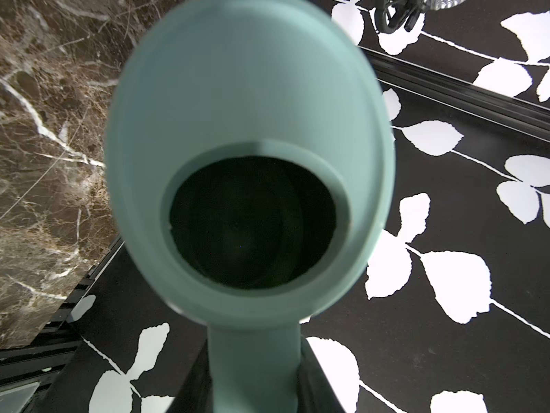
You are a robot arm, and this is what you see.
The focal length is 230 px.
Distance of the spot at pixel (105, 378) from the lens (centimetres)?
34cm
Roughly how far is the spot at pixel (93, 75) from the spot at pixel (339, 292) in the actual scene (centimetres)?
28cm
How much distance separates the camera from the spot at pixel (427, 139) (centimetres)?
49cm
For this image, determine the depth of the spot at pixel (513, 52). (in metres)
0.43m
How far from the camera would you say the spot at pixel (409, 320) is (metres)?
0.37m
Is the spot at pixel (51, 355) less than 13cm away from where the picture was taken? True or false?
false
